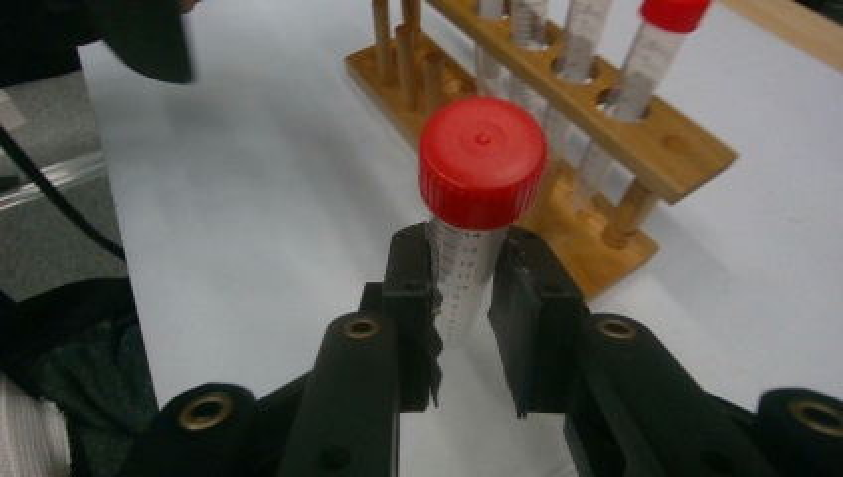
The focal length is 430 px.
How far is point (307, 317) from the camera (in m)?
0.23
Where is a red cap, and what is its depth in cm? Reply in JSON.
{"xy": [482, 144], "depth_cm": 5.5}
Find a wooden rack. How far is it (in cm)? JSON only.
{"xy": [404, 72], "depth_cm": 26.1}
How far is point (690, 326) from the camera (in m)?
0.22
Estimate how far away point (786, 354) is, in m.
0.21
